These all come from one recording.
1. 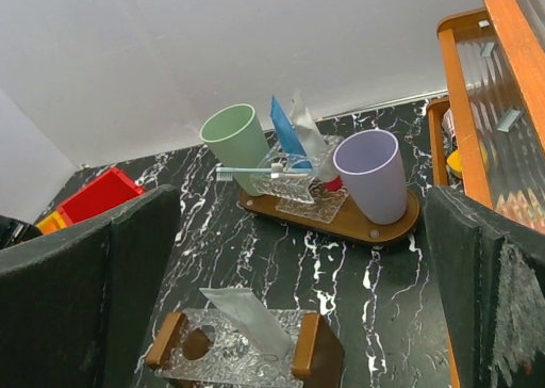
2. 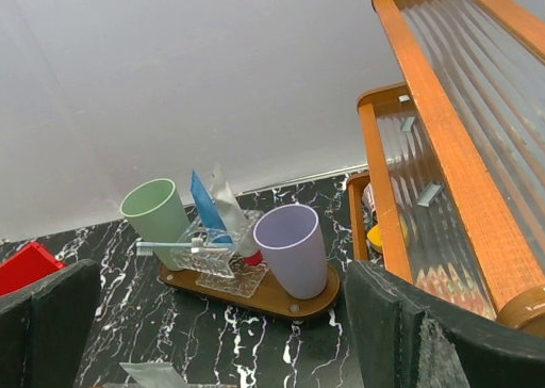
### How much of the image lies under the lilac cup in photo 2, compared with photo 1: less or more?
less

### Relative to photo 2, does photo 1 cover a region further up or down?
down

